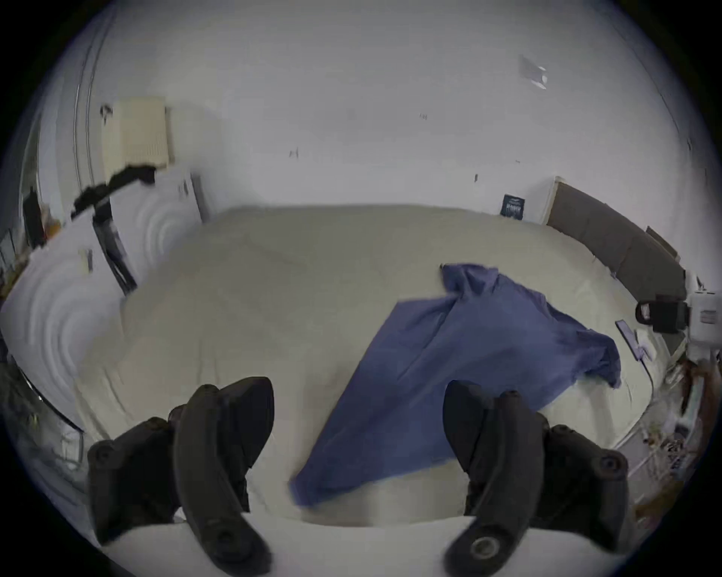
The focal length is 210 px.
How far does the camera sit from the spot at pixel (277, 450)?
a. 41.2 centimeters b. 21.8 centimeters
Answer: b.
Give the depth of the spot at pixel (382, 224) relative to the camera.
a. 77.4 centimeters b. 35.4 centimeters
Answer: a.
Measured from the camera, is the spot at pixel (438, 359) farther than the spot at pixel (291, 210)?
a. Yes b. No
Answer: b.
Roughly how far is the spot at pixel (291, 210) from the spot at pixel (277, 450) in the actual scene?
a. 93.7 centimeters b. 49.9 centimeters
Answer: a.
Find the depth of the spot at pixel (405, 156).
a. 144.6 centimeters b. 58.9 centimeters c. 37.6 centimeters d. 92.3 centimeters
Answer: d.
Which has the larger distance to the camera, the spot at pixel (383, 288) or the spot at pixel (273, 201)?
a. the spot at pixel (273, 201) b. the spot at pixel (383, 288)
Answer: a.
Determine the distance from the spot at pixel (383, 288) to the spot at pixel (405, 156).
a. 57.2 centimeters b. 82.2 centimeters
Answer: b.
